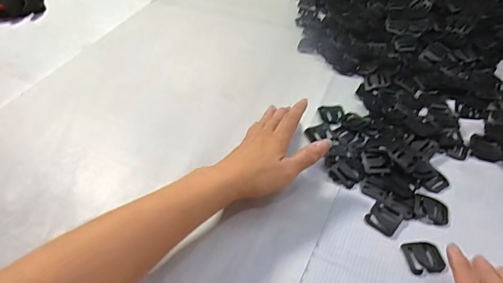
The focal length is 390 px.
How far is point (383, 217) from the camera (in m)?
0.388
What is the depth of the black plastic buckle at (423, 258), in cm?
36.0
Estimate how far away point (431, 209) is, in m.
0.394
